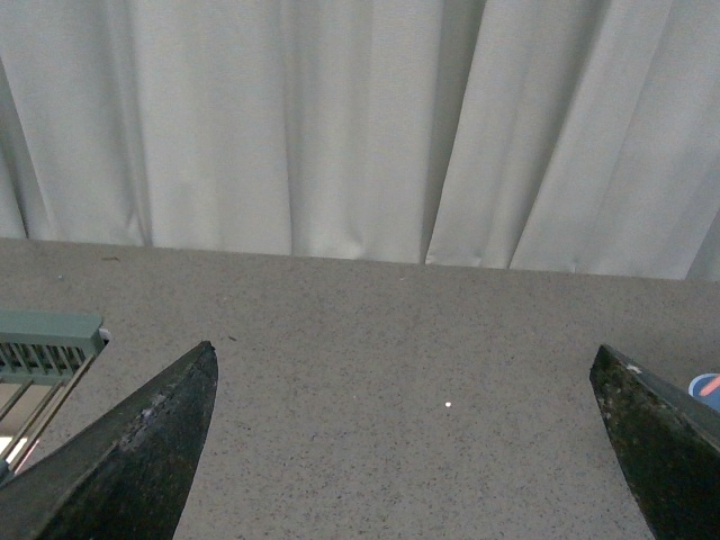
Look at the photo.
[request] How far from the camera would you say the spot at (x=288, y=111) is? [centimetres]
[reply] 55.9 centimetres.
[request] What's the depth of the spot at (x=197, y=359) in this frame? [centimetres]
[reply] 8.9 centimetres.
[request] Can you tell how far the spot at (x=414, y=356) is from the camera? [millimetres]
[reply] 498 millimetres.
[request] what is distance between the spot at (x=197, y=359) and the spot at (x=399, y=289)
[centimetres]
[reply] 52.3 centimetres.
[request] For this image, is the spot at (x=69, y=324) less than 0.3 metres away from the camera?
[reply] No.
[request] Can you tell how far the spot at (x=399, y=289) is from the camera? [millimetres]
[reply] 605 millimetres.
